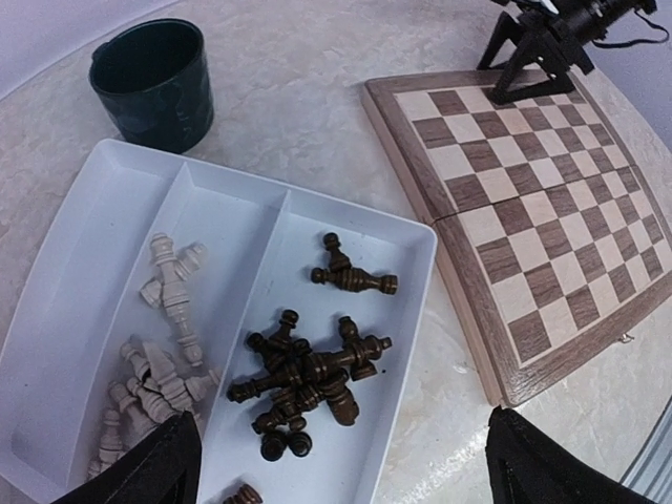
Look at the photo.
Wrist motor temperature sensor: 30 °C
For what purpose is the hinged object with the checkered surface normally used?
Playing board games such as chess
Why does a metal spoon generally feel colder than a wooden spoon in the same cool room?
Metal conducts heat away from the hand more quickly than wood does.
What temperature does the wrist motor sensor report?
30 °C
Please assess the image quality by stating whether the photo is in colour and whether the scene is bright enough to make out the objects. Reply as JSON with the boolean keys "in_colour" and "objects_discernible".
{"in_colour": true, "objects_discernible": true}
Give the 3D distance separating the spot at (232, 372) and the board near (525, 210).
about 0.249 meters
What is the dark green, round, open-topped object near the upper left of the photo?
It appears to be a cup or similar small container.
